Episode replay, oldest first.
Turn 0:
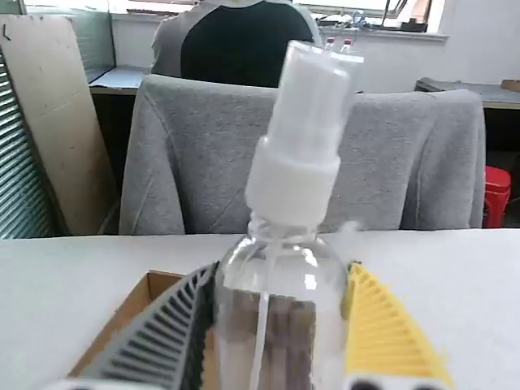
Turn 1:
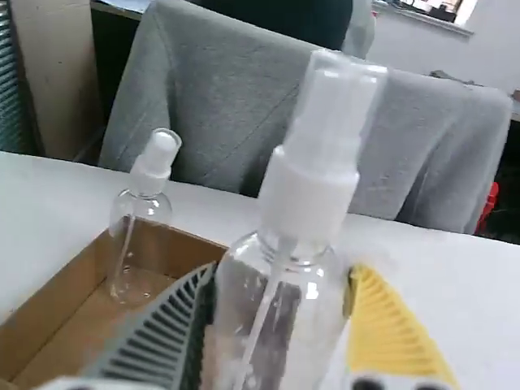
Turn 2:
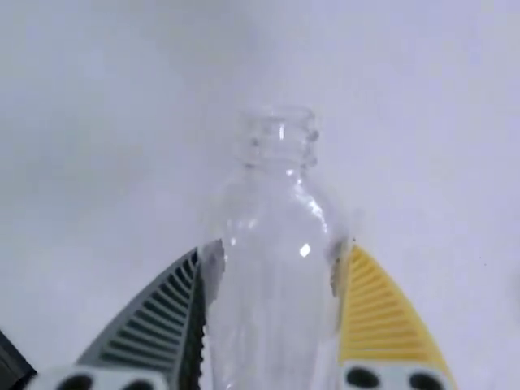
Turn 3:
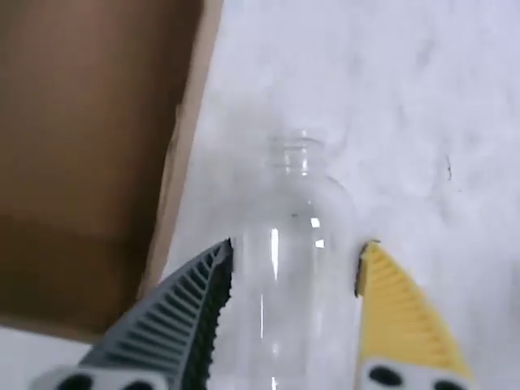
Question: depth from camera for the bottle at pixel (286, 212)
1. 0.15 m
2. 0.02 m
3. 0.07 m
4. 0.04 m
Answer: 1

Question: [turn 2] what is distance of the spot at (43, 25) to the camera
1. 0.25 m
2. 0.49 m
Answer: 1

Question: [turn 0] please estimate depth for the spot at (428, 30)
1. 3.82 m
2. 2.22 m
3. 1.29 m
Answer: 2

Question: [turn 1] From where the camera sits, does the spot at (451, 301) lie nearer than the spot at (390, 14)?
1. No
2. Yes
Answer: 2

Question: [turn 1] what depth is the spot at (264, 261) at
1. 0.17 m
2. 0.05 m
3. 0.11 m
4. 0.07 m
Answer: 3

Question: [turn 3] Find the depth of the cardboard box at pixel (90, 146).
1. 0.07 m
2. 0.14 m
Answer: 2

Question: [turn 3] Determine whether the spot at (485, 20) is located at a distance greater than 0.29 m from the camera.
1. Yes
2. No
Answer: 2

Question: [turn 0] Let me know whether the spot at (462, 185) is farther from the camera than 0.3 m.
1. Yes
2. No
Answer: 1

